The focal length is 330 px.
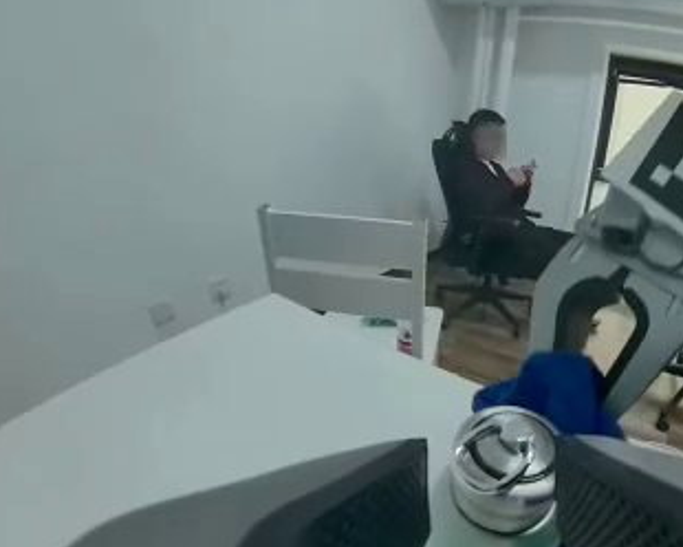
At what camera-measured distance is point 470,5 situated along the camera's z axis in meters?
1.894

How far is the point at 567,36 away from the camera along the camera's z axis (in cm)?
164.9

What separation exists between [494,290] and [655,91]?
1905 mm

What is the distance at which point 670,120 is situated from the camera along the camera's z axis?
3.67 inches

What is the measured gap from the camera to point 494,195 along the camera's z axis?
1.454 metres

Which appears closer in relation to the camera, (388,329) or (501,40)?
(388,329)

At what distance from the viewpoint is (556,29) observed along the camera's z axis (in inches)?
66.42

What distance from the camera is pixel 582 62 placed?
1.633 metres

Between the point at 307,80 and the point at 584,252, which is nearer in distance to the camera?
the point at 584,252

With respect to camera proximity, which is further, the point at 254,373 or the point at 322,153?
the point at 322,153

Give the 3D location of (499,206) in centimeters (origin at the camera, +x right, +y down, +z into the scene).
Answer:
(73.0, -33.4, 144.5)

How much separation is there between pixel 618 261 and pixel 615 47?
257.3cm

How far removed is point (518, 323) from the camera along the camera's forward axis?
1.890m

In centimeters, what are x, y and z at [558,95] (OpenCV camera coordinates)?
(141.2, -130.9, 181.7)

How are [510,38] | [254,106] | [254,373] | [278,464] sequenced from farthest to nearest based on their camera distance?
[510,38] → [254,106] → [254,373] → [278,464]

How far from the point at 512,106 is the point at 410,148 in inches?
34.39

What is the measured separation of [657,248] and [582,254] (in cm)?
4.7

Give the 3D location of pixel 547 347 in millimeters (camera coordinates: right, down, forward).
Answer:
(118, 46, 166)

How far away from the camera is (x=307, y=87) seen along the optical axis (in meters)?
1.467

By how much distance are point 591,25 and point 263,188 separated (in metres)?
2.351

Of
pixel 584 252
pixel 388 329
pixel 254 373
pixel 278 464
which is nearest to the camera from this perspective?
pixel 584 252

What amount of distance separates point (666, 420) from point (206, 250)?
2.153 metres

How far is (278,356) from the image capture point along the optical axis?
0.410 m
